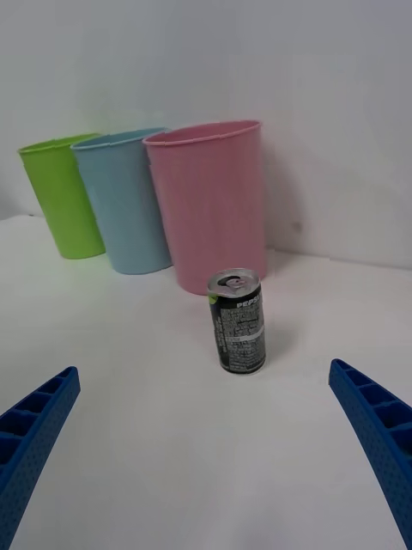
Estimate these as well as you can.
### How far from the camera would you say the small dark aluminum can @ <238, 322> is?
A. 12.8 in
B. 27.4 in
A.

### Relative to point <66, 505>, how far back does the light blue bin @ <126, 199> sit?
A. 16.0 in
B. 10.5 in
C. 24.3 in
B.

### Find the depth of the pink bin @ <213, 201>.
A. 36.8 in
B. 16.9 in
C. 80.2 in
B.

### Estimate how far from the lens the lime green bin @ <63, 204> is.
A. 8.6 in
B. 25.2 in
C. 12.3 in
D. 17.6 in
B.

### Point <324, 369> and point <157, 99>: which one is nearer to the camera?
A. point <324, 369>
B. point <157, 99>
A.

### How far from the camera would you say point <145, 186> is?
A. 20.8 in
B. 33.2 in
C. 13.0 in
A.

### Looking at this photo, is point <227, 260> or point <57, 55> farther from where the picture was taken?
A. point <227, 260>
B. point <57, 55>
B.

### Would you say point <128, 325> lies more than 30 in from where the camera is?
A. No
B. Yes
A.

